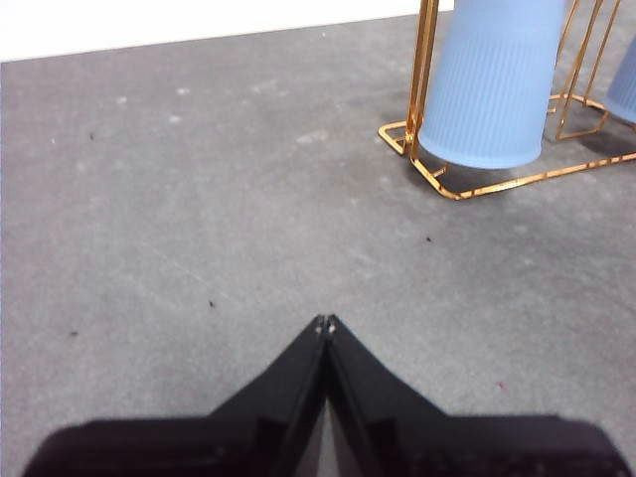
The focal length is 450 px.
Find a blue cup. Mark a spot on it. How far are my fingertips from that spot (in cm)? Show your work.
Where the fingertips would meet: pixel (325, 330), depth ≈ 13.3 cm
Blue cup: pixel (489, 94), depth ≈ 26.7 cm
Forward = object depth - fingertip depth = 26.7 - 13.3 = 13.4 cm
Right of the fingertips ≈ 9.7 cm
Down from the fingertips ≈ -11.2 cm
Distance = sqrt(forward^2 + right^2 + down^2) = sqrt(13.4^2 + 9.7^2 + (-11.2)^2) = 20.0 cm
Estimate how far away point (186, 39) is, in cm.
64.9
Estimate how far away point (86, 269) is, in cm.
28.2
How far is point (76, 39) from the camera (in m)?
0.608
